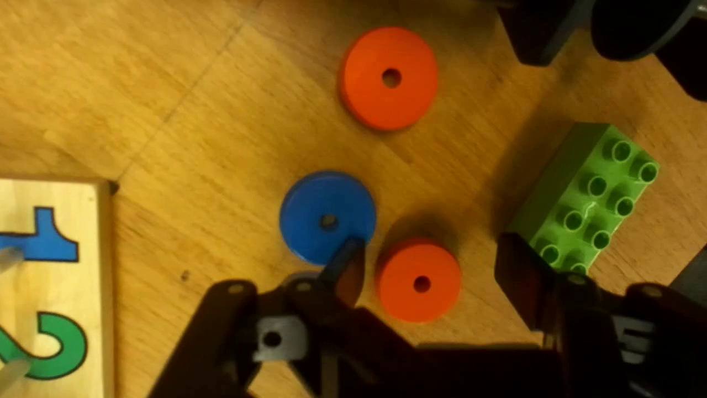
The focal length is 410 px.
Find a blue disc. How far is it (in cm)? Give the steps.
Position in the image: (310, 218)
Edge pixels: (283, 239), (368, 191)
Size in the image = √((368 − 283)² + (239 − 191)²) = 98 px
True size ≈ 3.7 cm
Depth = focal length × true size ÷ size in the image = 410 × 3.7 ÷ 98 = 15.5 cm
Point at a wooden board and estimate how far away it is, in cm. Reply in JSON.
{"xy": [61, 287], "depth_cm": 13.9}
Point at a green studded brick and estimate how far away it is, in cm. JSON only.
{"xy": [585, 204], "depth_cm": 15.3}
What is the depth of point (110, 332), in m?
0.15
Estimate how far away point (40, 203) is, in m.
0.13
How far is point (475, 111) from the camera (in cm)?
16.3
